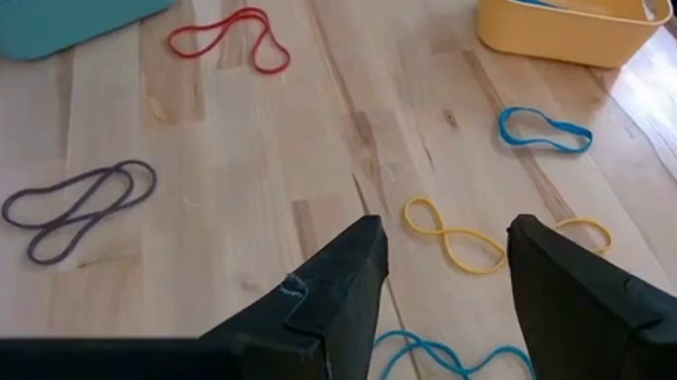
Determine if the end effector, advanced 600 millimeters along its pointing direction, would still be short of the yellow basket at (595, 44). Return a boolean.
false

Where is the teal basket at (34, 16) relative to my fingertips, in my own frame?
266 millimeters left, then 32 millimeters up, then 239 millimeters forward

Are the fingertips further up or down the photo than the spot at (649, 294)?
up

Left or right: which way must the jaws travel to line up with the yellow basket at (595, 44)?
right

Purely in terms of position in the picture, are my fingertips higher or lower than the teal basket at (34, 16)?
lower

